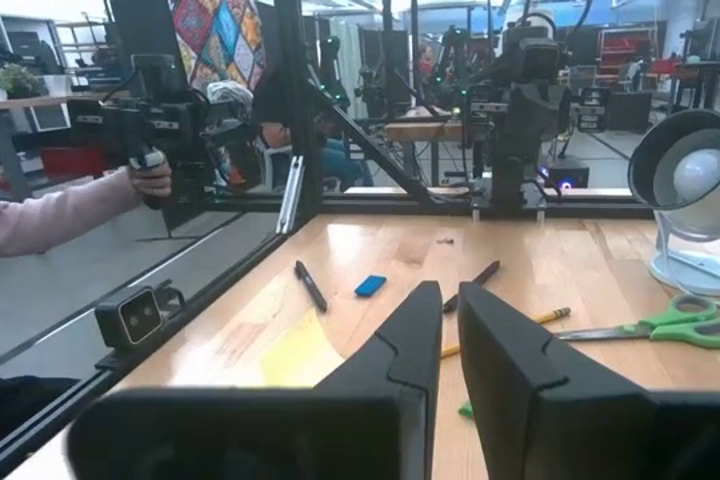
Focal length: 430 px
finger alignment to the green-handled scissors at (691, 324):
Right: 10.1 inches, then down: 6.5 inches.
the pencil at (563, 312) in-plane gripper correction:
Right: 5.9 inches, then down: 6.8 inches.
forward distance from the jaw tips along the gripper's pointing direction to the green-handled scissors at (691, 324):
10.0 inches.
